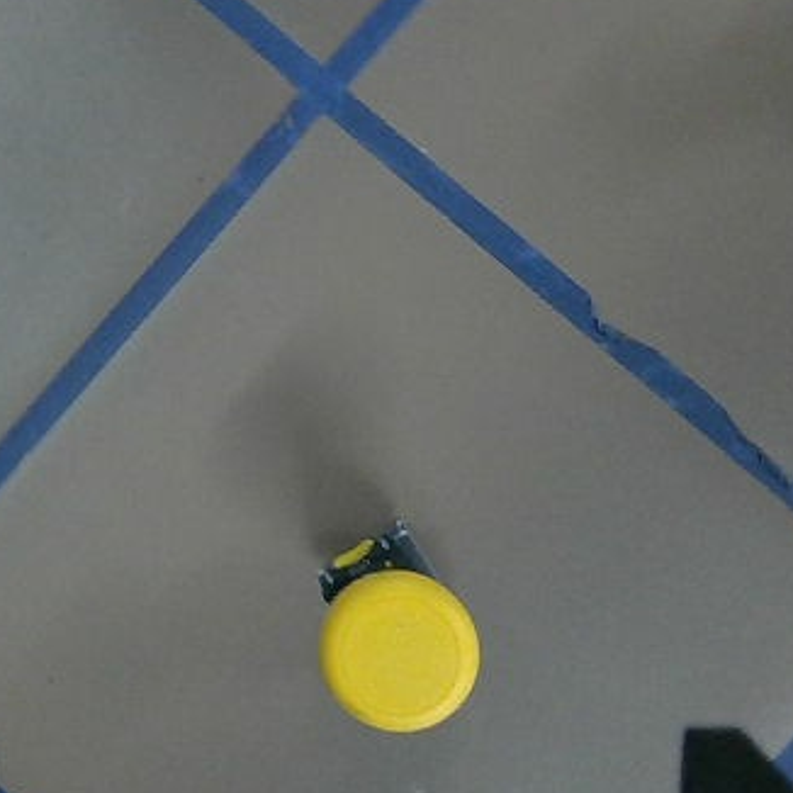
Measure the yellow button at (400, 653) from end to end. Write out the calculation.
Physical size ~ 3.8 cm
Edge pixels: (400, 570), (400, 730)
Apparent size = 730 - 570 = 160 px
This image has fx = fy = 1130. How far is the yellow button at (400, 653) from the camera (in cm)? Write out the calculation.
Distance from the camera = focal length * physical size / apparent size = 1130 * 3.8 / 160 = 26.8 cm
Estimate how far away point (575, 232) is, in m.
0.343
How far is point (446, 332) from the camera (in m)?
0.348
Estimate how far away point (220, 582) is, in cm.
35.7
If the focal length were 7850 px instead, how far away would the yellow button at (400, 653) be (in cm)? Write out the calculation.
Distance from the camera = focal length * physical size / apparent size = 7850 * 3.8 / 160 = 186.4 cm
